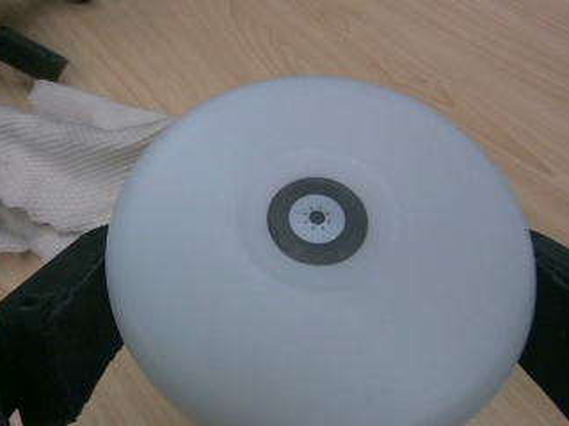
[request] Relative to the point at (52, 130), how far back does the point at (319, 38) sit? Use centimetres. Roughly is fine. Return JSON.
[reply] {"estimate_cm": 10}
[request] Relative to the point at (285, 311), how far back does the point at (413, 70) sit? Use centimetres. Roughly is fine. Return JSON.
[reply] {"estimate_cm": 21}
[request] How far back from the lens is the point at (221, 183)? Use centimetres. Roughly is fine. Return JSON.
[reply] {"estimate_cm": 7}
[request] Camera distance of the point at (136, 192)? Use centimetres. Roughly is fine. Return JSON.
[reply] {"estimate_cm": 7}
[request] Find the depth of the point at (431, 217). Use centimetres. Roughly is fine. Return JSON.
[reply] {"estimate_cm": 7}
